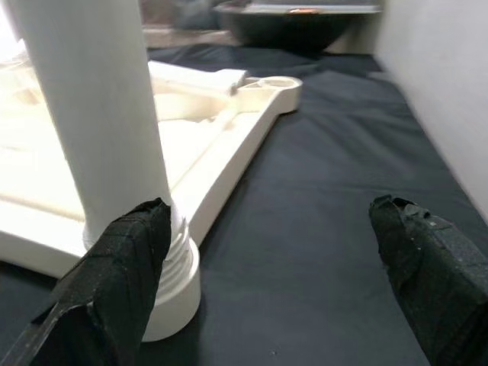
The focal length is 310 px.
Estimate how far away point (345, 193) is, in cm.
25.4
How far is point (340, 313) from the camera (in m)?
0.16
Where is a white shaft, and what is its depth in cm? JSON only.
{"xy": [87, 51], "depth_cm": 8.6}
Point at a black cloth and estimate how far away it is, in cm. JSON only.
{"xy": [299, 293], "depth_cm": 17.4}
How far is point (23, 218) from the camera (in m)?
0.18
